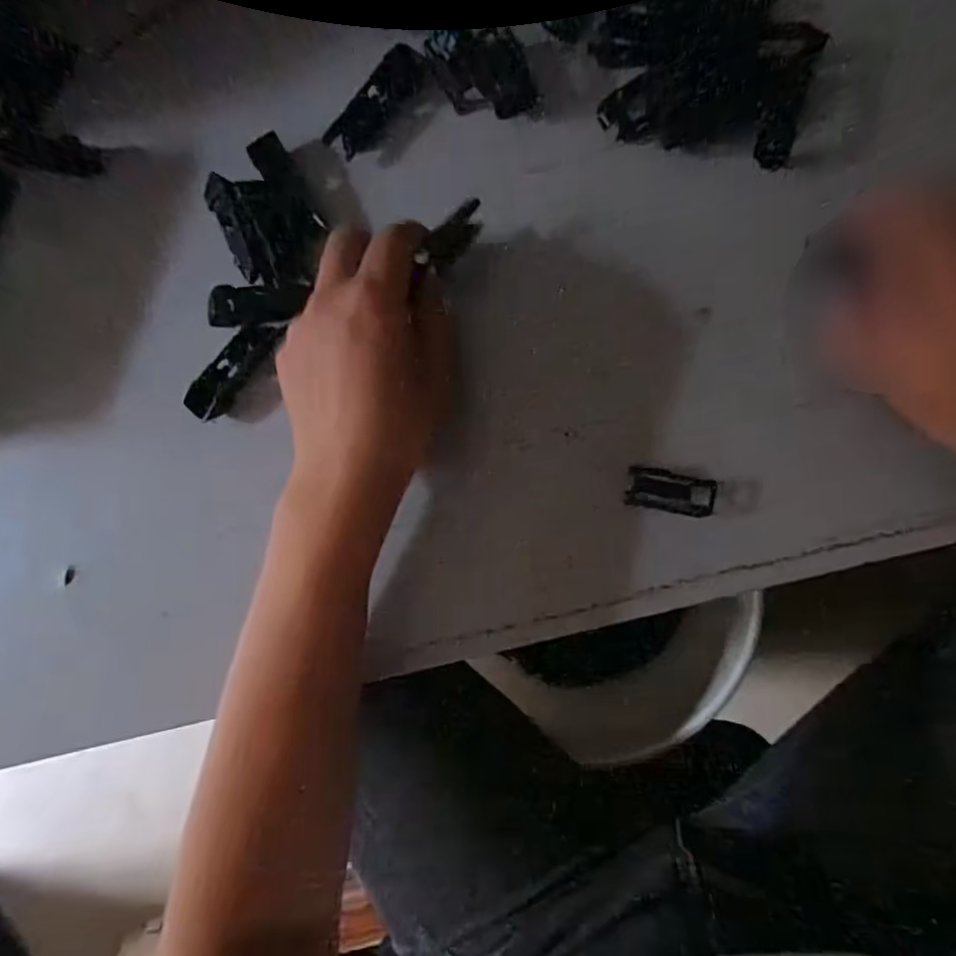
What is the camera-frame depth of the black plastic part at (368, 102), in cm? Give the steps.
Opposite edges: (421, 55), (344, 154)
Physical size across the view ≈ 6.8 cm
Size in the image = √((421 - 344)² + (154 - 55)²) = 125 px
Focal length ≈ 610 px
Distance from the camera = focal length · physical size / size in the image = 610 · 6.8 / 125 = 33.2 cm
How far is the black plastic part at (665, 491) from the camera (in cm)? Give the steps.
Opposite edges: (630, 483), (716, 499)
Physical size across the view ≈ 4.2 cm
Size in the image = √((716 - 630)² + (499 - 483)²) = 87 px
Distance from the camera = focal length · physical size / size in the image = 610 · 4.2 / 87 = 29.4 cm
